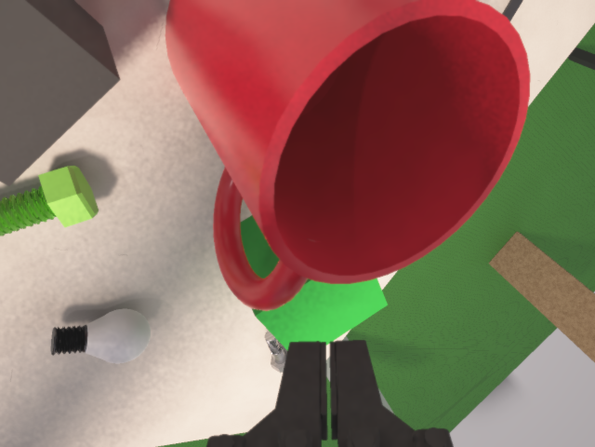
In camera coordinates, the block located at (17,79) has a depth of 9.4 centimetres.
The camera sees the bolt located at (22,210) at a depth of 14.4 centimetres.
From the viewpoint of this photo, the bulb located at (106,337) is 18.7 centimetres away.
